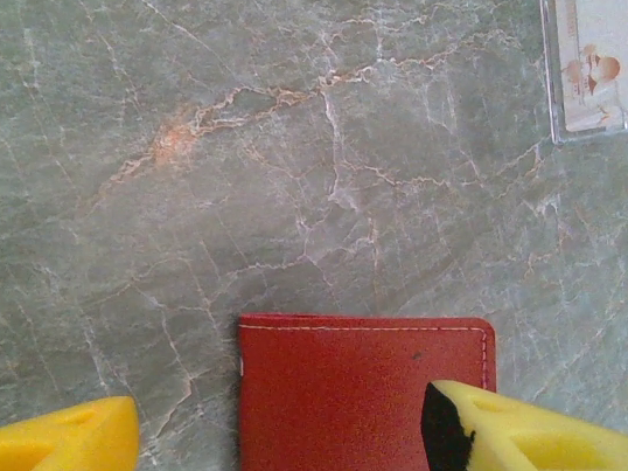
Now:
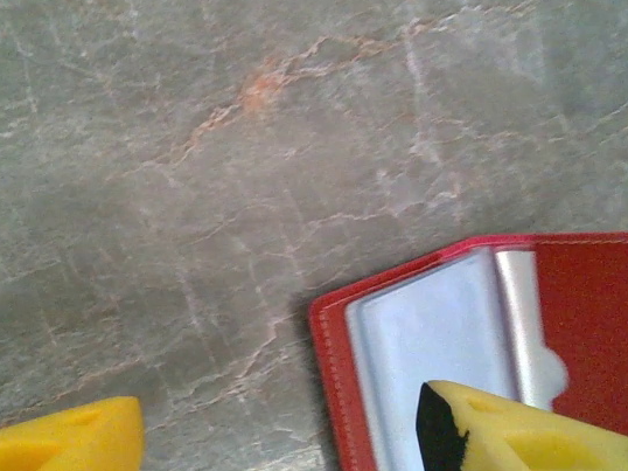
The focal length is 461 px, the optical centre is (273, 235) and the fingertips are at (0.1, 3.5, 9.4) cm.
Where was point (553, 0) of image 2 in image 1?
[462, 54]
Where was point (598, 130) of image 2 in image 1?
[506, 173]
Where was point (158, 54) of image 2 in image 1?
[62, 105]
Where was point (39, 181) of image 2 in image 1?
out of view
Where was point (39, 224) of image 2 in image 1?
out of view
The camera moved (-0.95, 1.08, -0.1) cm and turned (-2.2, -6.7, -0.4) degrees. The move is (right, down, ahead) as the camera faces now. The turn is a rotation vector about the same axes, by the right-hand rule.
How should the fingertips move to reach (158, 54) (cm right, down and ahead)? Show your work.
Match in image 1: (62, 105)
Lens distortion: small
Without the rotation = (62, 105) rotated by (2.2, 6.7, 0.4) degrees = (123, 91)
Parallax in y = 91 - 54 = 37 px
Pixels from centre = 91 - 235 = -144 px
Depth = (focal length · move down - pixels from centre · move ahead) / parallax = (461 · 1.08 - (-144) · (-0.1)) / 37 = (497.88 - 14.4) / 37 = 483.48 / 37 = 13.1 cm
Right of the camera = (x - centre x) · depth / focal length = (158 - 273) · 13.1 / 461 = -3.3 cm
Down from the camera = (y - centre y) · depth / focal length = (54 - 235) · 13.1 / 461 = -5.1 cm
Offset = (right, down, depth) - fingertips = (-3.3, -5.1, 13.1) - (0.1, 3.5, 9.4) = (-3.4, -8.6, 3.7) cm
If I closed now, would that point be between the fingertips? no
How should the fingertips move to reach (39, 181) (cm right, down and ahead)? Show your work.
Match in image 1: out of view, so can't triangulate
Depth by eye ≈ 11.7 cm
Right of the camera = (x - centre x) · depth / focal length = (39 - 273) · 11.7 / 461 = -5.9 cm
Down from the camera = (y - centre y) · depth / focal length = (181 - 235) · 11.7 / 461 = -1.4 cm
Offset = (right, down, depth) - fingertips = (-5.9, -1.4, 11.7) - (0.1, 3.5, 9.4) = (-6.0, -4.9, 2.3) cm
If I closed now, would that point be between the fingertips? no
